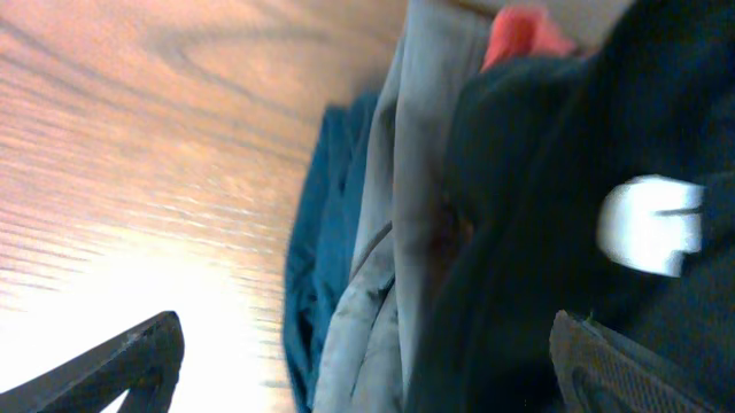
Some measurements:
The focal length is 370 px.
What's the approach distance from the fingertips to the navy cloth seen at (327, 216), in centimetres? 12.9cm forward.
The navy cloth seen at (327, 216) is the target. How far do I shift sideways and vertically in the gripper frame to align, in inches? The gripper should go 0.9in to the left and 1.1in down.
